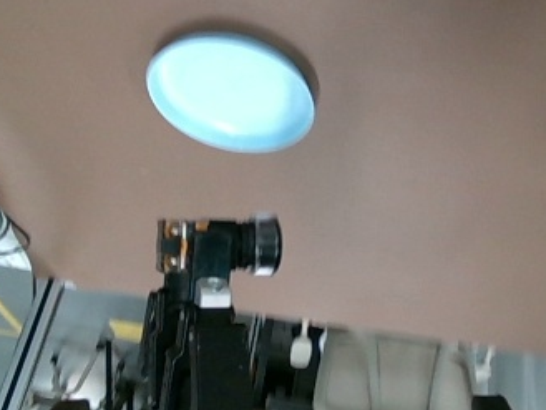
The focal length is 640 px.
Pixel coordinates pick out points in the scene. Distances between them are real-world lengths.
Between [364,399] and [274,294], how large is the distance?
70.9 cm

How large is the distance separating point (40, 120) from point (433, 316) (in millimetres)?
775

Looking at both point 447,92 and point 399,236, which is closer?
point 447,92

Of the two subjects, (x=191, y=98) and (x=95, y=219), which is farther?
(x=95, y=219)

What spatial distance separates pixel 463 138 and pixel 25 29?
1.648ft

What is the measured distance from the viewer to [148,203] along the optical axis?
3.277ft

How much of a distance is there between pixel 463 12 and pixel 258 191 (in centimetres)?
42.5

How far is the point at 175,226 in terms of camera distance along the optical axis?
513 millimetres

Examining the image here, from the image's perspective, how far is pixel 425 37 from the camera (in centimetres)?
61.1

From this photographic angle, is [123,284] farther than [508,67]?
Yes

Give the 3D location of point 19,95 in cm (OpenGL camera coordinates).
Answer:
(-31.1, 13.6, -81.0)

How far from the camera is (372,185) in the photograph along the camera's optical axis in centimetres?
85.5

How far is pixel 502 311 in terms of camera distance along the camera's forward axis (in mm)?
1142

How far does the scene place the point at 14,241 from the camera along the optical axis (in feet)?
3.947

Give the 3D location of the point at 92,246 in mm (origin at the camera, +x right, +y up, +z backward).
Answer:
(-319, -72, -1175)

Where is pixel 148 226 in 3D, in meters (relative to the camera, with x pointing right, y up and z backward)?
(-0.200, -0.034, -1.067)

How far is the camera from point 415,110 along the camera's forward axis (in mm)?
708

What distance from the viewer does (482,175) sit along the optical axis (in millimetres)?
791

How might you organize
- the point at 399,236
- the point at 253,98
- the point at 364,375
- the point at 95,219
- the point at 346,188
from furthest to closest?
the point at 364,375, the point at 95,219, the point at 399,236, the point at 346,188, the point at 253,98

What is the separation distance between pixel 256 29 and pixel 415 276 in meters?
0.584

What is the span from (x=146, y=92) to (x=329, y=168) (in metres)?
0.248

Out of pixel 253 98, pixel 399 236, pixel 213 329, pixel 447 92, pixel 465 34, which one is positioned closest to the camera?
pixel 213 329

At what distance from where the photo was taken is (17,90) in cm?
80.1
